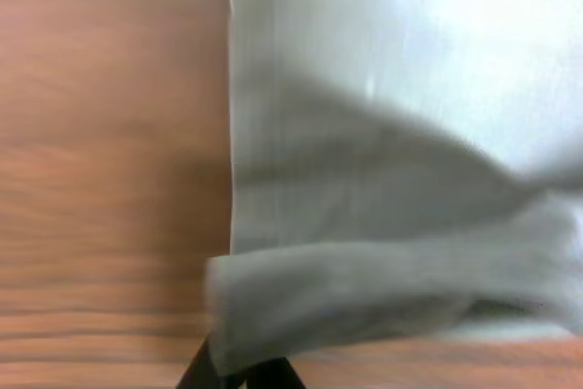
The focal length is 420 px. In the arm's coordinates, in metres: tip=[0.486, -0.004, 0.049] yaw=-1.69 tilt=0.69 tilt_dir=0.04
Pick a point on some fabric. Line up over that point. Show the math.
Fabric: pixel (440, 98)
Going straight down, the gripper lands at: (258, 332)
Gap right in the picture ≈ 0.067 m
Gap up in the picture ≈ 0.084 m
Picture right, in the arm's axes = (cos(yaw), sin(yaw)) = (cos(-1.69), sin(-1.69)) = (-0.119, -0.993)
Picture up, in the arm's axes = (-sin(yaw), cos(yaw)) = (0.993, -0.119)
Move = gap right × picture right + gap up × picture up = 0.067 × (-0.119, -0.993) + 0.084 × (0.993, -0.119) = (0.075, -0.077) m
Goal = tip + move = (0.486, -0.004) + (0.075, -0.077) = (0.561, -0.081) m
Length of the move = √(0.075² + (-0.077)²) = 0.107 m
Lined up before the move (within 0.02 m)? 0.107 ≥ 0.02, so no
